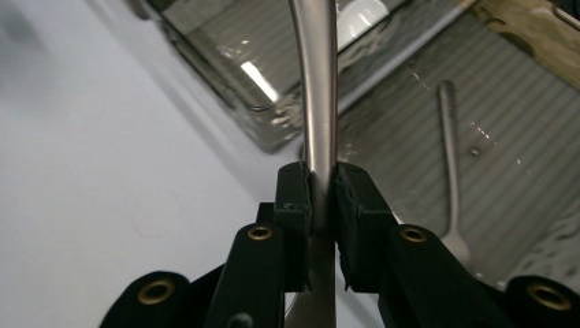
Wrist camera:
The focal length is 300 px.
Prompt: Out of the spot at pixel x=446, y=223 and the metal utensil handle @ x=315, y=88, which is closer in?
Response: The metal utensil handle @ x=315, y=88.

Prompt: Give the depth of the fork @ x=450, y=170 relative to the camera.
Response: 0.234 metres.

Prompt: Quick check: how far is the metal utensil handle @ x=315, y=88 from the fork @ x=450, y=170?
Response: 0.189 metres.

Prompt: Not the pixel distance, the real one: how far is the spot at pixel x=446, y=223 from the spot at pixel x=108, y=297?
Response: 0.253 metres.

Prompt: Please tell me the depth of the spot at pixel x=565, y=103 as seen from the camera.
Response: 0.251 metres.

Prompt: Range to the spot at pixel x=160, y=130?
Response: 0.252 metres.

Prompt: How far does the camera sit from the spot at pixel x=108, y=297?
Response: 0.212 metres.

